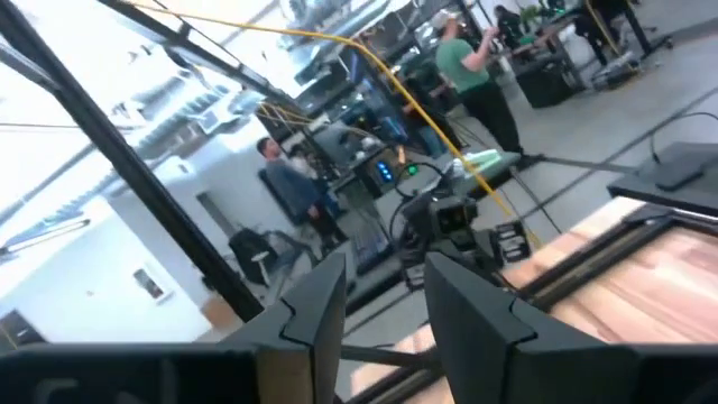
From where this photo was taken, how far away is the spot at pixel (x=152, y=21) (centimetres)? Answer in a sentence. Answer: Along the camera's viewing axis, the spot at pixel (x=152, y=21) is 195.8 cm out.
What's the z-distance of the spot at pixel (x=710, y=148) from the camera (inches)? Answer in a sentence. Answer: Relative to the camera, the spot at pixel (x=710, y=148) sits at a depth of 40.7 in.
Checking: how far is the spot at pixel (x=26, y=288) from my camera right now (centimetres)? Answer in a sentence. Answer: The spot at pixel (x=26, y=288) sits 455.4 cm from the camera.
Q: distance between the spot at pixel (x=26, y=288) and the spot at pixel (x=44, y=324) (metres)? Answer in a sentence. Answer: The distance separating the spot at pixel (x=26, y=288) and the spot at pixel (x=44, y=324) is roughly 0.513 m.
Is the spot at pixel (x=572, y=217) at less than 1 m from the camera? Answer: No
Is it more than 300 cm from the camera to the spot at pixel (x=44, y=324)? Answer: Yes
